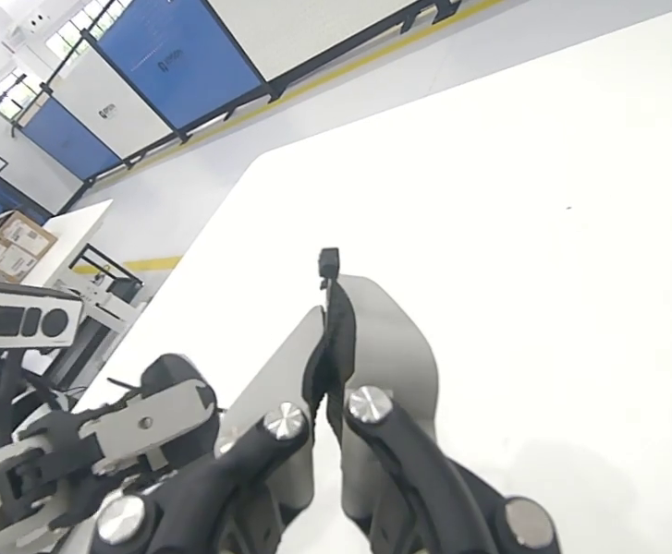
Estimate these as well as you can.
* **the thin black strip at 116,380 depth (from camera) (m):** 0.53
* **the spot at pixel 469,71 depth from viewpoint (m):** 1.85
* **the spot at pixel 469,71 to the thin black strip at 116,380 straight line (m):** 1.89
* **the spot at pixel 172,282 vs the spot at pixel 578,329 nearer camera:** spot at pixel 578,329
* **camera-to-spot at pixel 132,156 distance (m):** 4.31
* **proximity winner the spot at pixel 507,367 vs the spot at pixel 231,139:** spot at pixel 507,367
